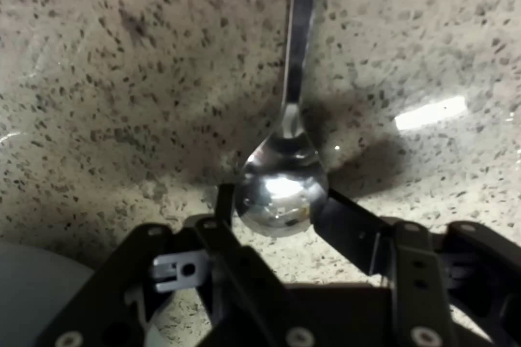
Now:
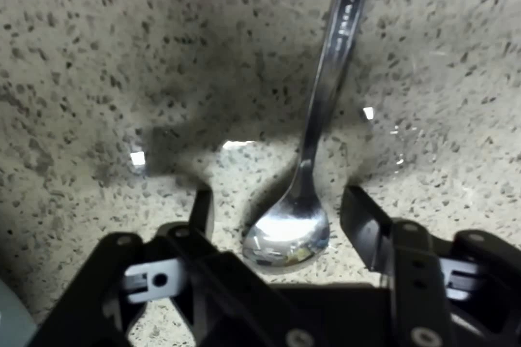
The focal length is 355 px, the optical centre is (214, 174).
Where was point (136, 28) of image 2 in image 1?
[232, 61]
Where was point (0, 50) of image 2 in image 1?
[121, 100]
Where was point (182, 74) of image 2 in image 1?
[277, 94]
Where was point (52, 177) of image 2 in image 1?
[167, 204]
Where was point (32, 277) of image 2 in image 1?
hidden
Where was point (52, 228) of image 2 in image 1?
hidden
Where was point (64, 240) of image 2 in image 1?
hidden
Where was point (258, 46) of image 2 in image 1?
[348, 57]
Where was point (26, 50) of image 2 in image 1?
[141, 96]
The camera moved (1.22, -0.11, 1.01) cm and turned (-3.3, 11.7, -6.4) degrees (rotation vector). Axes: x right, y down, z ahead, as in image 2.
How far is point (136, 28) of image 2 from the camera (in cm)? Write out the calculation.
Match in image 1: (232, 61)
Lens distortion: small
Without the rotation = (232, 61) rotated by (3.3, -11.7, 6.4) degrees = (173, 36)
Shift in x = 173 - 136 = 37 px
Pixels from centre = 173 - 214 = -41 px
Depth = (focal length · move right - pixels from centre · move ahead) / shift = (355 · 1.22 - (-41) · 1.01) / 37 = (433.1 - (-41.41)) / 37 = 474.51 / 37 = 12.8 cm
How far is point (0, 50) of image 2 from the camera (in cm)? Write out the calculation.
Match in image 1: (121, 100)
Lens distortion: small
Without the rotation = (121, 100) rotated by (3.3, -11.7, 6.4) degrees = (47, 56)
Shift in x = 47 - 0 = 47 px
Pixels from centre = 47 - 214 = -167 px
Depth = (focal length · move right - pixels from centre · move ahead) / shift = (355 · 1.22 - (-167) · 1.01) / 47 = (433.1 - (-168.67)) / 47 = 601.77 / 47 = 12.8 cm
